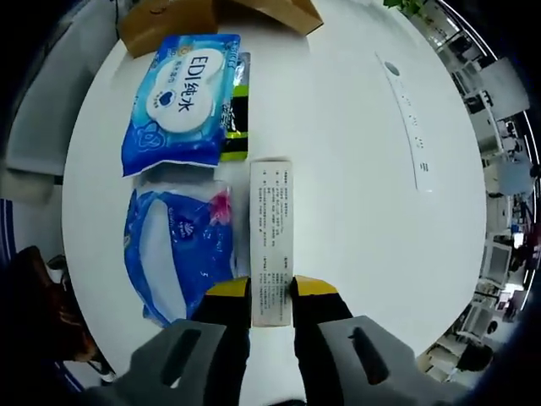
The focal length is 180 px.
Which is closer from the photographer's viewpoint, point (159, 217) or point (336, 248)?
point (159, 217)

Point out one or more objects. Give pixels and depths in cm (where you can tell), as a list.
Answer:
- clear blue pouch (179, 240)
- slim carton (271, 240): 10.9 cm
- dark sachet (237, 114): 17.2 cm
- wet-wipe pack (179, 101): 13.1 cm

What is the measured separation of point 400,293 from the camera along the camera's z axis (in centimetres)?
19.2

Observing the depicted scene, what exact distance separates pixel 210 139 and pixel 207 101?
0.137 feet

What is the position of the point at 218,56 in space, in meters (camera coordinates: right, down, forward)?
(-0.056, -0.153, 0.137)

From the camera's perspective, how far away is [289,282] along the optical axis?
0.345 feet

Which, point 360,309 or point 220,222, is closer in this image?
point 220,222

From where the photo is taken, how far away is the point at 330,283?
179 mm

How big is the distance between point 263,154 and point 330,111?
103mm

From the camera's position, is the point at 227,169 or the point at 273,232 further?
the point at 227,169

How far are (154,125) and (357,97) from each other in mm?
251

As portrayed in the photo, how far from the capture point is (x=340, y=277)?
18.0 cm

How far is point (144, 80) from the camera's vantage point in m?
0.130

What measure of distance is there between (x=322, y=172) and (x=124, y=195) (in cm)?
22.7

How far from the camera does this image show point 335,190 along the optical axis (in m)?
0.185

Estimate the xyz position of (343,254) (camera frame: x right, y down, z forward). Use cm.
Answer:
(8.1, 6.1, 18.2)

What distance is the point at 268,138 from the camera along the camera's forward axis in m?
0.179

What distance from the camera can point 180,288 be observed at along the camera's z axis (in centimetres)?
10.2
